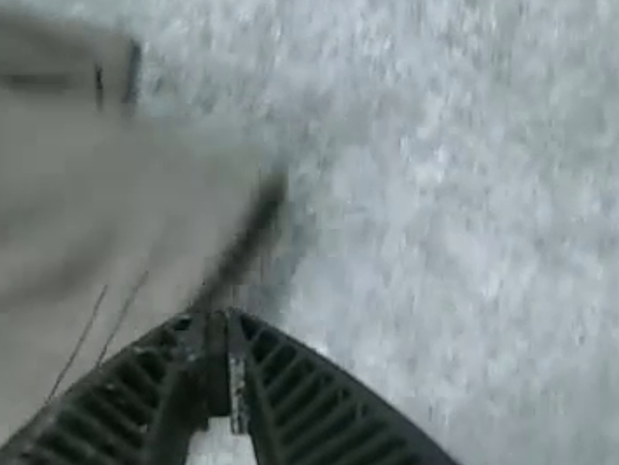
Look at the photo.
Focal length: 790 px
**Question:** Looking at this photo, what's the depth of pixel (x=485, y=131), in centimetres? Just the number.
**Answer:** 22.3

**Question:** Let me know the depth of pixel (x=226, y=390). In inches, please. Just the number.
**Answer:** 4.9

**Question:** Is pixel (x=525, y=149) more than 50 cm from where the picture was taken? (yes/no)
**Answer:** no

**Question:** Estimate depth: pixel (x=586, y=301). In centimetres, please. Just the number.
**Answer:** 23.7

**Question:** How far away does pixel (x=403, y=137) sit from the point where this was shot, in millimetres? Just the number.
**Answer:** 222

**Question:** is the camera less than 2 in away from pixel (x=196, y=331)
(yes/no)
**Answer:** no

